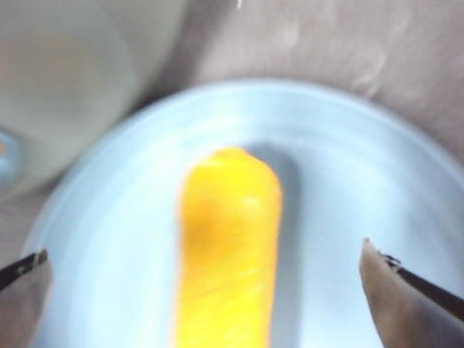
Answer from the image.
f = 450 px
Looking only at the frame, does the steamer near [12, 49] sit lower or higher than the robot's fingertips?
higher
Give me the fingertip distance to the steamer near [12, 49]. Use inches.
3.6
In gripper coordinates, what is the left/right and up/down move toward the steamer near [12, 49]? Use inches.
2.5 to the left; 2.3 up
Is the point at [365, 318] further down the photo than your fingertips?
yes
